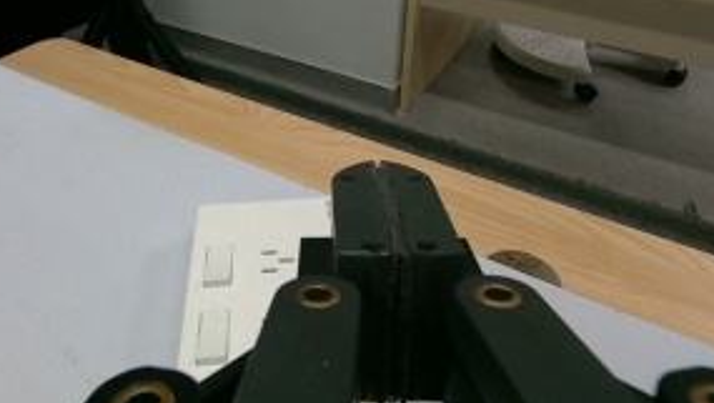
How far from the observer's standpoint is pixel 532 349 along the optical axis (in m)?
0.06

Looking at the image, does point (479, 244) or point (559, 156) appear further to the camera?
point (559, 156)

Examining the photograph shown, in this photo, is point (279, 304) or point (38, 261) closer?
point (279, 304)

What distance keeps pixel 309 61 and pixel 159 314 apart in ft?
4.72

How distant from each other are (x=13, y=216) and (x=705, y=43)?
1292 millimetres

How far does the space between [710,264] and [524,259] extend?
0.380 ft

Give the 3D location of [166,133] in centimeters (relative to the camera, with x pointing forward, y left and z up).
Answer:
(41.6, 14.9, 5.3)

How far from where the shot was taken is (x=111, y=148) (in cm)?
39.9

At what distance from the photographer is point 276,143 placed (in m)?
0.44

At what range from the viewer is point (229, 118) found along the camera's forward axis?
46.8cm

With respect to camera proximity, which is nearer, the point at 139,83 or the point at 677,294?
the point at 677,294

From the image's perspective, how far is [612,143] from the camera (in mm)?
1522

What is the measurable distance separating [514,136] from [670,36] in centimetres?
46.0

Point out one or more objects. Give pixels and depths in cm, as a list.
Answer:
- power strip (231, 286): 27.4 cm

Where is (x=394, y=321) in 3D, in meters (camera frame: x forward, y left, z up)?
(0.083, -0.005, -0.018)

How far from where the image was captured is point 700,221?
1.30 meters

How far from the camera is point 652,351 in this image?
0.934 feet

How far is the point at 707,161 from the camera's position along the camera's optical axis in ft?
4.85
